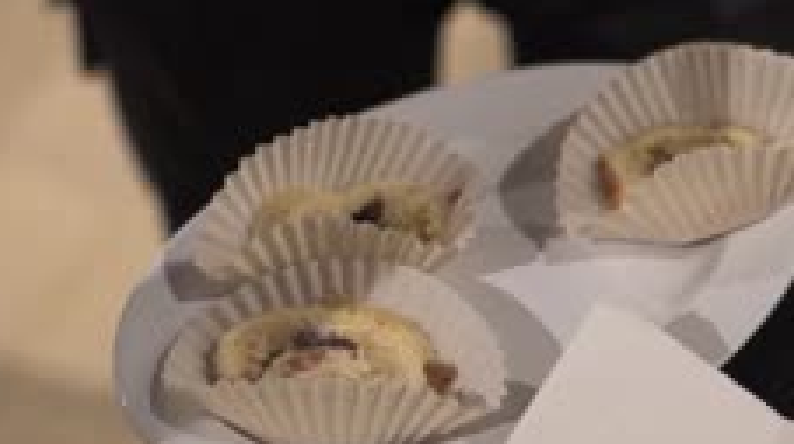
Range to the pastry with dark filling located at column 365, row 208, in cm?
113.1
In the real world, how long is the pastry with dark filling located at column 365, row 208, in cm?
5.3
